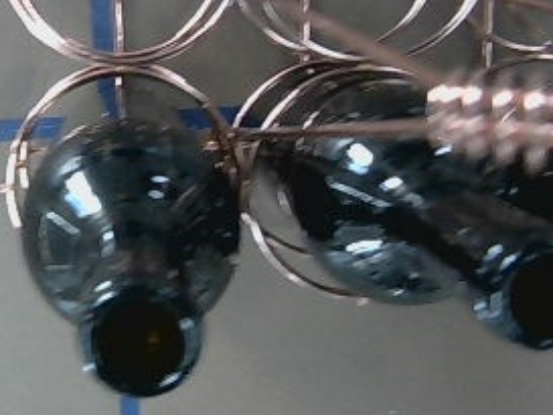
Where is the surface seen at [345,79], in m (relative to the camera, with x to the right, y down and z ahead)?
(0.030, -0.056, 0.417)

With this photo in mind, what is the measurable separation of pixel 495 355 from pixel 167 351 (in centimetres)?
31.6

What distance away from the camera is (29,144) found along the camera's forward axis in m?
0.436

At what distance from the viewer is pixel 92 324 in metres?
0.212

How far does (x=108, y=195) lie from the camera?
280mm

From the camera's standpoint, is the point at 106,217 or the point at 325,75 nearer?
the point at 106,217

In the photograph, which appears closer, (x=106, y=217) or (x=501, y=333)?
(x=501, y=333)

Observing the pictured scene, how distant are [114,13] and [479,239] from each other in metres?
0.258

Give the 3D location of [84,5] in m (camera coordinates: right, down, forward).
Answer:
(-0.089, -0.094, 0.428)

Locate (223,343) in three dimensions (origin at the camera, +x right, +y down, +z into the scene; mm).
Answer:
(-27, 68, 472)

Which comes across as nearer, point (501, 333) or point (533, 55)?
point (501, 333)

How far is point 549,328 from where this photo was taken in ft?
0.706

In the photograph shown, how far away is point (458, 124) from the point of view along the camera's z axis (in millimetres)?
202

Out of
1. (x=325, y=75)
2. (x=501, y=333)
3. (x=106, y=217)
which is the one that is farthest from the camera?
(x=325, y=75)

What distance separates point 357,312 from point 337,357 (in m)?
0.025

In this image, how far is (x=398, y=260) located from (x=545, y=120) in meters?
0.097

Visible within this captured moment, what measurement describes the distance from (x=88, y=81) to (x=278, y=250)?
0.124 m

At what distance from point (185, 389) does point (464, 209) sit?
0.265 m

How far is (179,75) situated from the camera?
0.439 m

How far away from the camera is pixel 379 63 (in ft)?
1.462

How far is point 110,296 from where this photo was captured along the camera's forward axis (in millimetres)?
211

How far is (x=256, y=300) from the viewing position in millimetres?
470

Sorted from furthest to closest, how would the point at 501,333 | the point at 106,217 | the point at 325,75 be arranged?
1. the point at 325,75
2. the point at 106,217
3. the point at 501,333
